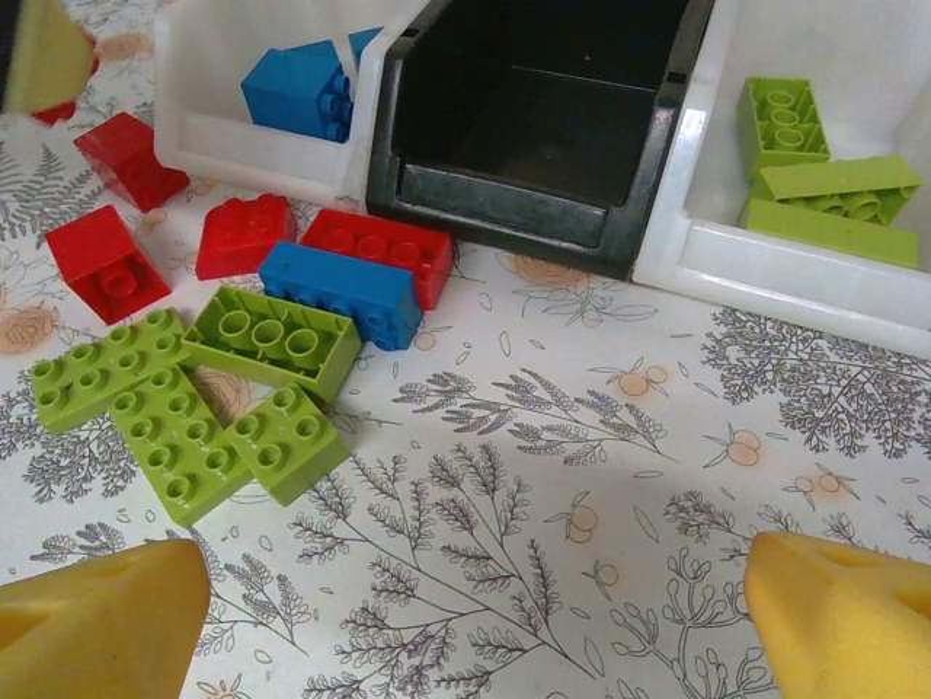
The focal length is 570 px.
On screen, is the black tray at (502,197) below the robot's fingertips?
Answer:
no
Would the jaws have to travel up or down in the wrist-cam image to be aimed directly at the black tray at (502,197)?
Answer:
up
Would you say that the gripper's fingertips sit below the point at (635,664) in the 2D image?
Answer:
no
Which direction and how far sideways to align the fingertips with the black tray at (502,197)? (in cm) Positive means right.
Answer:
+1.4
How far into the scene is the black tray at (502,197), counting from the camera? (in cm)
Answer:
23.7
